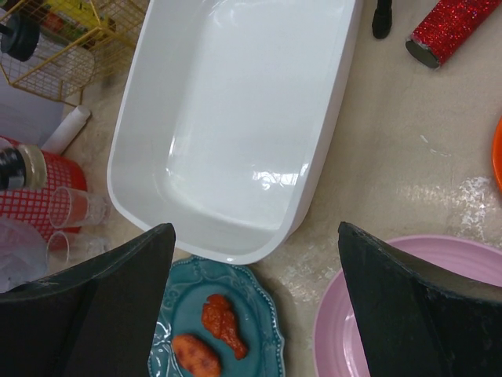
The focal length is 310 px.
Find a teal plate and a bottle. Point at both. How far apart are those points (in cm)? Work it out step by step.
Teal plate: at (198, 278), depth ≈ 37.9 cm
Bottle: at (23, 168), depth ≈ 25.0 cm
Difference across the image ≈ 17.2 cm
Depth difference = 37.9 - 25.0 = 12.9 cm
Straight-line distance = √(difference across the image² + depth difference²) = √(17.2² + 12.9²) = 21.5 cm
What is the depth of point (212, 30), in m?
0.435
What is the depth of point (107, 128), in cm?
54.8
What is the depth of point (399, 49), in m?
0.301
